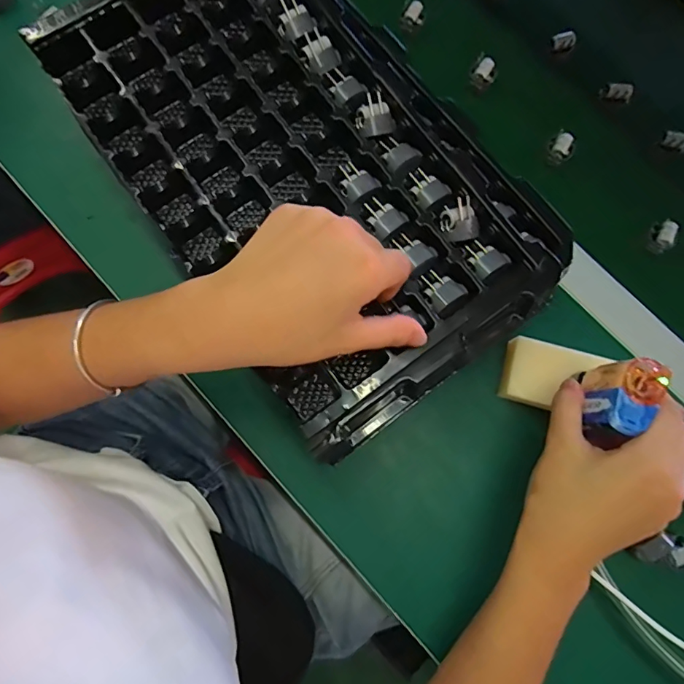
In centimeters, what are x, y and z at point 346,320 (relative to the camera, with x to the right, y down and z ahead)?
(0.2, -1.2, 25.9)

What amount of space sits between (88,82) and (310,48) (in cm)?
16.4

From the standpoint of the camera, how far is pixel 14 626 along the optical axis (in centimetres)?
20.1

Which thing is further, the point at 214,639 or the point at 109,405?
the point at 109,405

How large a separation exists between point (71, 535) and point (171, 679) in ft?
0.296

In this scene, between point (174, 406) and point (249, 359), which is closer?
point (249, 359)

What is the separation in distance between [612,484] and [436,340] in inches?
5.49

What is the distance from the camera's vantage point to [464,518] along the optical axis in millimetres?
372

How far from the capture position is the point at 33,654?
20.1 centimetres

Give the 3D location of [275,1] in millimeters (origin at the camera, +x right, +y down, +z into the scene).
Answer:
(-49, -252, 350)

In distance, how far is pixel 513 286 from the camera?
0.308 meters

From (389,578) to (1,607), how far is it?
10.10 inches

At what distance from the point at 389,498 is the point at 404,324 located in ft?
0.569

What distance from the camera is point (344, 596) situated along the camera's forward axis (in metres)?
0.489

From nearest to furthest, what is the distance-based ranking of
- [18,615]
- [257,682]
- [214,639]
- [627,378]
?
[18,615] → [214,639] → [627,378] → [257,682]

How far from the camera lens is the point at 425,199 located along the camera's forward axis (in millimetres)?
327

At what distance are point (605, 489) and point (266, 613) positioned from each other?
1.062ft

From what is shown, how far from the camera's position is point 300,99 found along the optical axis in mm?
349

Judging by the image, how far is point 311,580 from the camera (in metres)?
0.479

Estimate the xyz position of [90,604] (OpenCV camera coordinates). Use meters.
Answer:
(-0.125, 0.130, 0.234)

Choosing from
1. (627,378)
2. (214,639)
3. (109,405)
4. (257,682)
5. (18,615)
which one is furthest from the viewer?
(109,405)

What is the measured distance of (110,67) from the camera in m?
0.338
